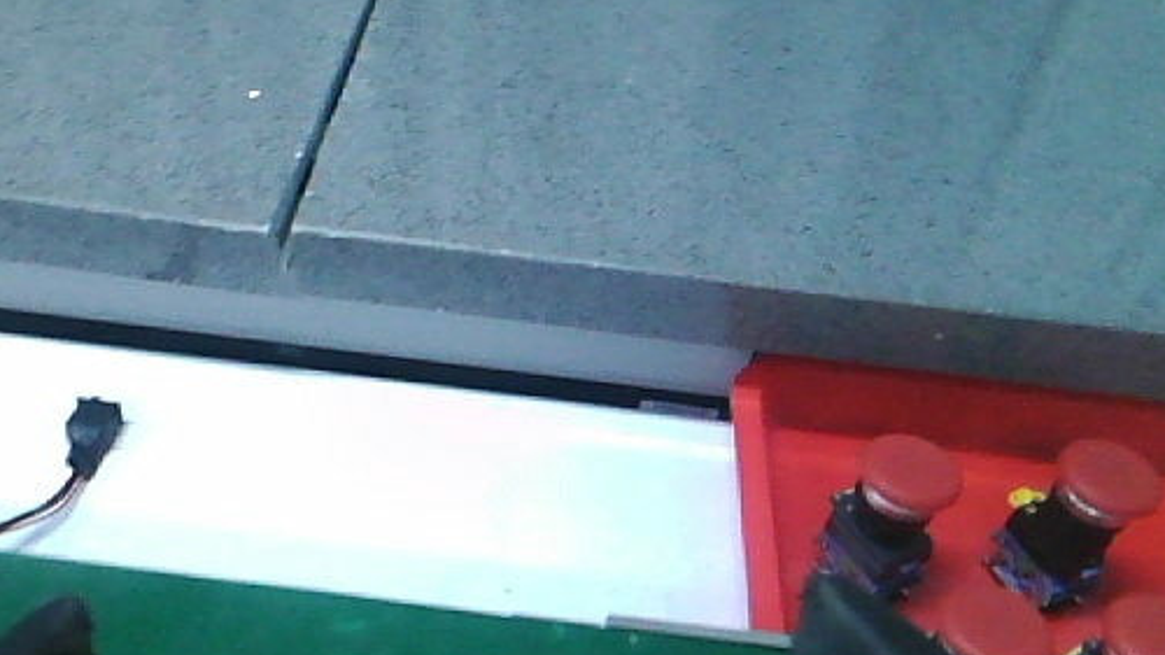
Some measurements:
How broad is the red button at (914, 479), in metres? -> Close to 0.035 metres.
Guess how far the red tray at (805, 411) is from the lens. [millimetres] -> Looks like 541 millimetres.
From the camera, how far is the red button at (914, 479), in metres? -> Roughly 0.431 metres from the viewpoint.
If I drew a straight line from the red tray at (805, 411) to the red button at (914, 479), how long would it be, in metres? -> It comes to 0.113 metres.
